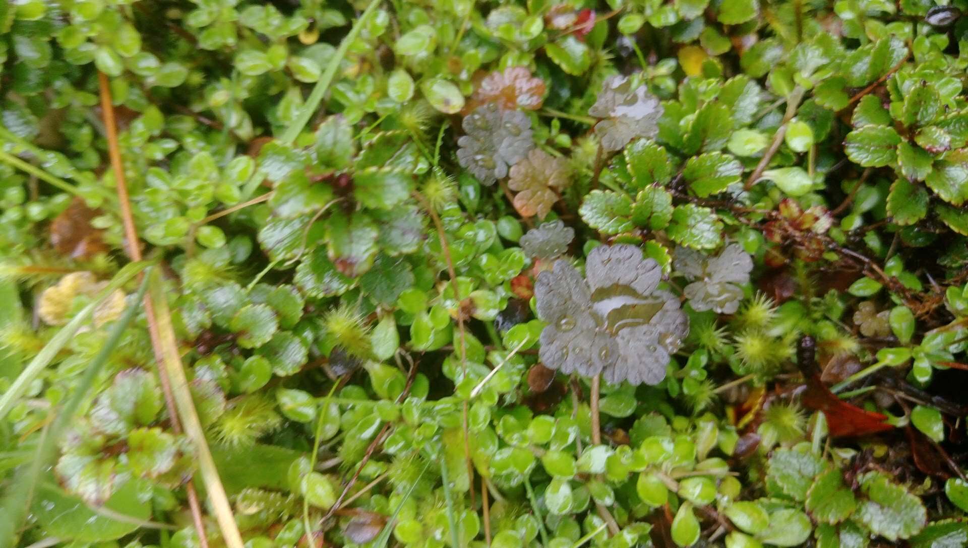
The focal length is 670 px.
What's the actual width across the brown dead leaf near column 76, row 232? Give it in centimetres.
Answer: 1.0
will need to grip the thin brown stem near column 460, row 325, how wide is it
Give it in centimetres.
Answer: 0.1
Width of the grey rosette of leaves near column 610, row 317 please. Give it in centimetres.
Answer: 2.5
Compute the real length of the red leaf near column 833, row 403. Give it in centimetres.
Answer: 1.9
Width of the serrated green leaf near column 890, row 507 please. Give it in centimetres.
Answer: 0.9
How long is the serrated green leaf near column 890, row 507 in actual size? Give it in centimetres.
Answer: 1.3
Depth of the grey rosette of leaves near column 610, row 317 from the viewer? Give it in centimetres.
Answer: 11.1
